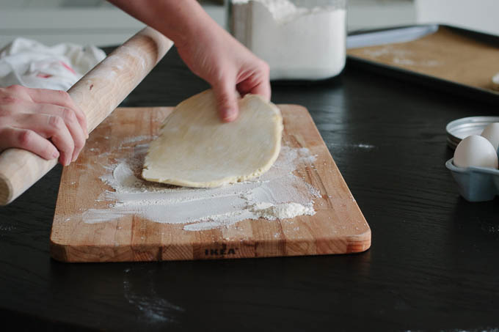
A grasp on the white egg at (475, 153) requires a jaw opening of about 5 cm.
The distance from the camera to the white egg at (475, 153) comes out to 91 cm.
